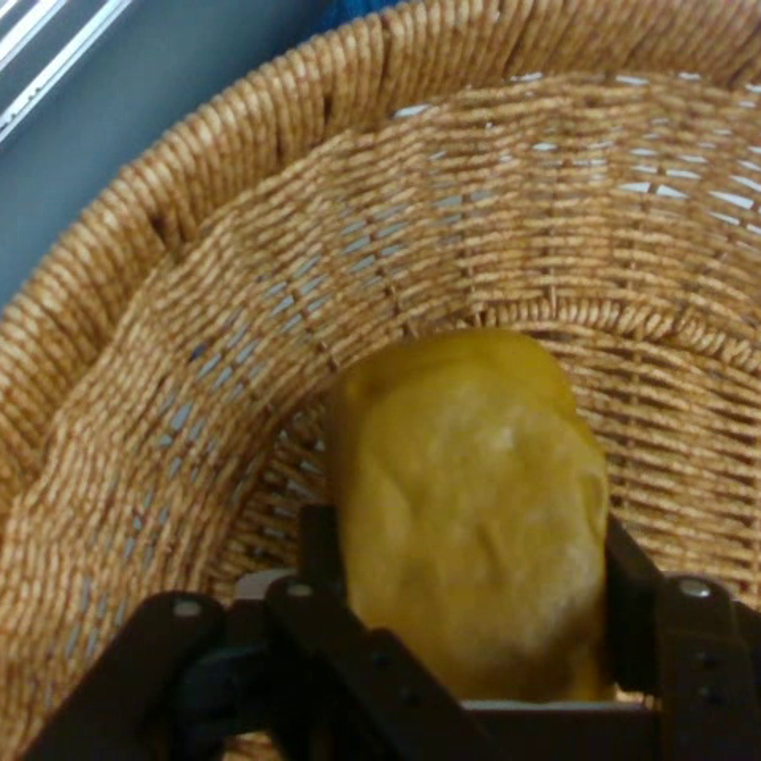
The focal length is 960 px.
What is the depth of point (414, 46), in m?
0.182
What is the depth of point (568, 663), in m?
0.144
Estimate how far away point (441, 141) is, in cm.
20.7
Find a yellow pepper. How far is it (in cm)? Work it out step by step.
Location: (473, 506)
Edge pixels: (338, 519), (607, 513)
Size in pixels = √((607 - 338)² + (519 - 513)²) = 269 px
Physical size ≈ 4.2 cm
Depth = focal length · physical size / size in pixels = 960 · 4.2 / 269 = 15.0 cm
